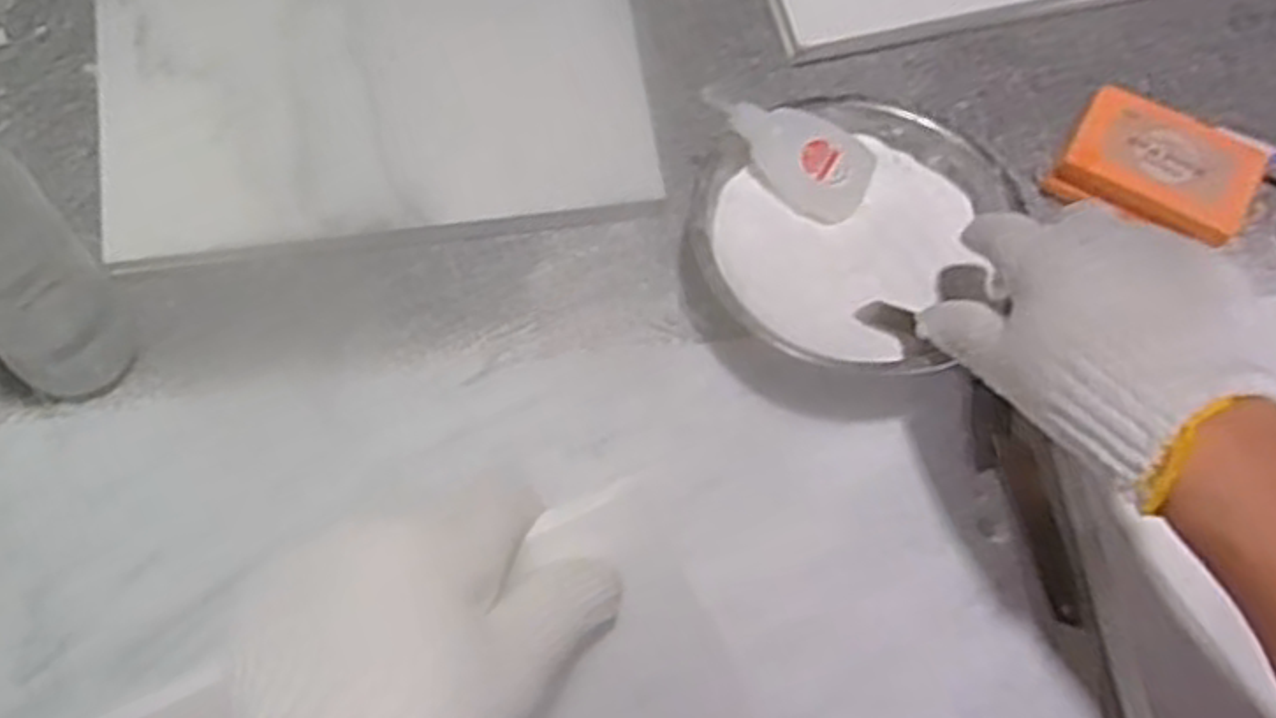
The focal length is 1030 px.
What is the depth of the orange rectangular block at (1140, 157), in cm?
55.8
